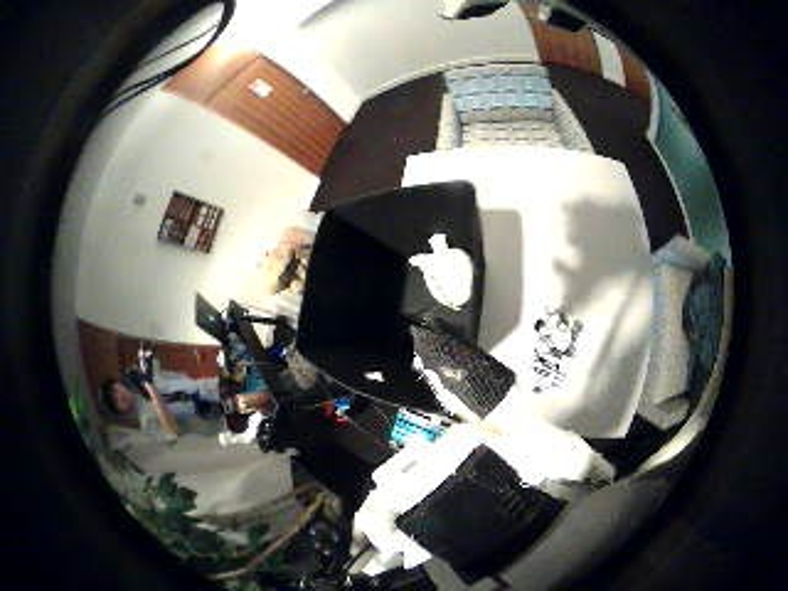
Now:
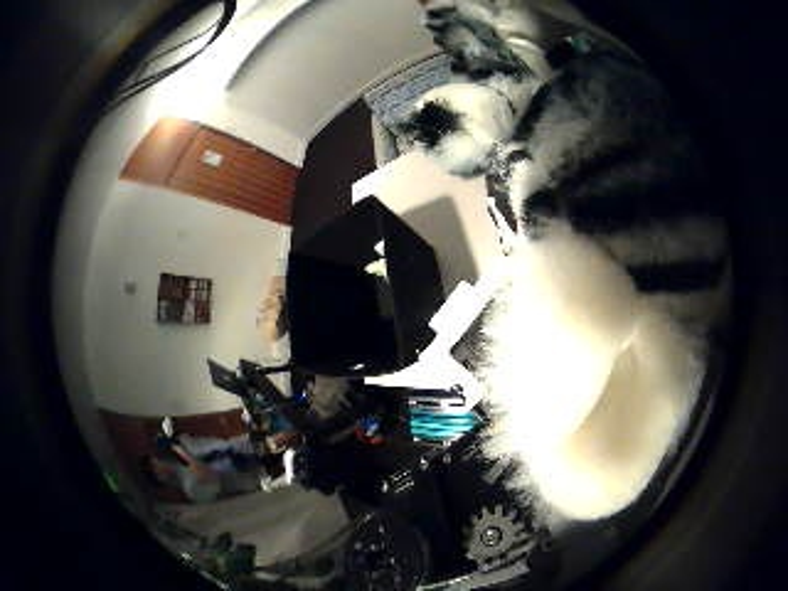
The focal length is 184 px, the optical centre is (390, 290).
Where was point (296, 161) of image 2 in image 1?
[346, 114]
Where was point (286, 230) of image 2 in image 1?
[315, 181]
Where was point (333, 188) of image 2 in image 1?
[380, 153]
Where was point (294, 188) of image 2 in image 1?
[334, 141]
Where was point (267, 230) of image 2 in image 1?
[294, 174]
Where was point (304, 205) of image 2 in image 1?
[340, 161]
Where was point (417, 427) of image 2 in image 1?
[399, 432]
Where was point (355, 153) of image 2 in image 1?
[415, 126]
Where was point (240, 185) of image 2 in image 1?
[280, 122]
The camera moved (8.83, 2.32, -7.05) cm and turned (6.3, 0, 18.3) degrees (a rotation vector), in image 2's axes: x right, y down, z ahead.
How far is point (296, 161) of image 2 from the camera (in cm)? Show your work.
Same point in image 1: (346, 114)
Lens distortion: too large to triangulate
Depth by eye ≈ 291.9 cm
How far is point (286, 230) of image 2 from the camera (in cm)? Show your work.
Same point in image 1: (315, 181)
Lens distortion: too large to triangulate
Depth by eye ≈ 272.2 cm
